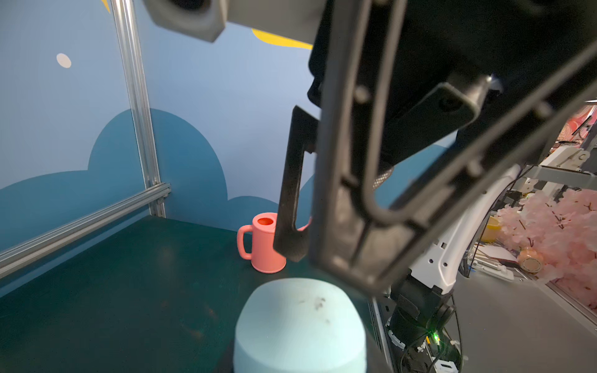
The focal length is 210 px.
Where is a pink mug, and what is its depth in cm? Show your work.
Position in the image: (263, 241)
Edge pixels: (254, 217), (265, 273)
Span in the image = √((265 - 254)² + (273 - 217)²) = 57 px
Real span ≈ 13.0 cm
Depth = focal length · real span / span in the image = 210 · 13.0 / 57 = 47.9 cm
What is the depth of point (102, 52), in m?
0.48
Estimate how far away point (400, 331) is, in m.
0.37
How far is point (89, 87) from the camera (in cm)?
47.0
